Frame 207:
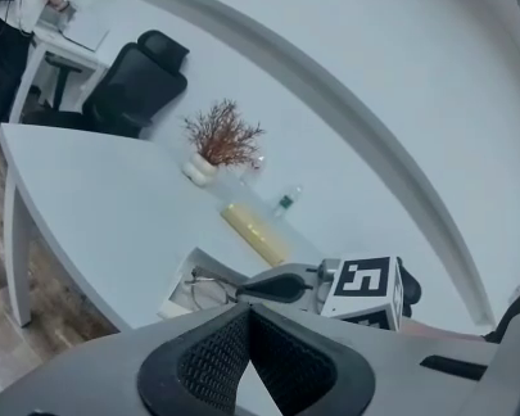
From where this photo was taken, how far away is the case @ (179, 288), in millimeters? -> 224mm
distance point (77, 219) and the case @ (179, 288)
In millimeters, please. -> 162mm
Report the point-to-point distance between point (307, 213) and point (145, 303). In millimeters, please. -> 1017mm
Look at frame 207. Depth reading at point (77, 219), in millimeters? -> 189mm
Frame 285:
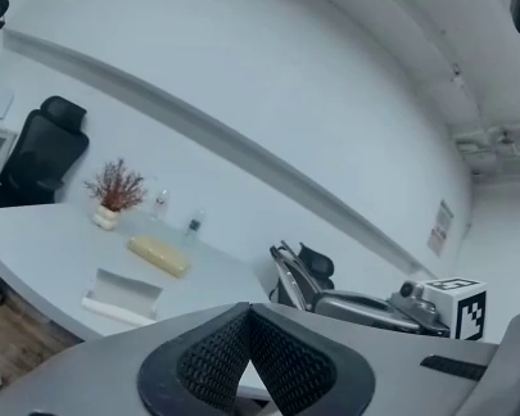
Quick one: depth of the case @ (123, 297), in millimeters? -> 350mm
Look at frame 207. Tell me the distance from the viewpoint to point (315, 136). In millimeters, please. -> 1029mm
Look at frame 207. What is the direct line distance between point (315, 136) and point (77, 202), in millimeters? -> 1068mm
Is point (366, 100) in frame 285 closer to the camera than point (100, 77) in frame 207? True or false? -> false
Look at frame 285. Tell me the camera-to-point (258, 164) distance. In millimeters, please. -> 1321mm
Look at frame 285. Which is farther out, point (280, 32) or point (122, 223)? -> point (280, 32)
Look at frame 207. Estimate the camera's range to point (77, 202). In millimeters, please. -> 205mm
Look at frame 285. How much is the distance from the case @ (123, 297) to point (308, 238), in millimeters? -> 1302mm
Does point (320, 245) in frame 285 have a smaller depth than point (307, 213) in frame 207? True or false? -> false
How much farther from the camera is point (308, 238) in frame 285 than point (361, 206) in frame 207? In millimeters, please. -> 386mm
